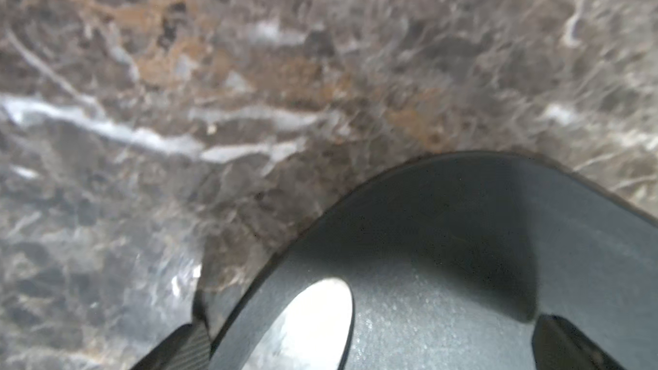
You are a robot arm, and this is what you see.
In a straight line, how far is the marble at <189, 47> from the fingertips? Tell me briefly. Answer: 8.9 cm, roughly.
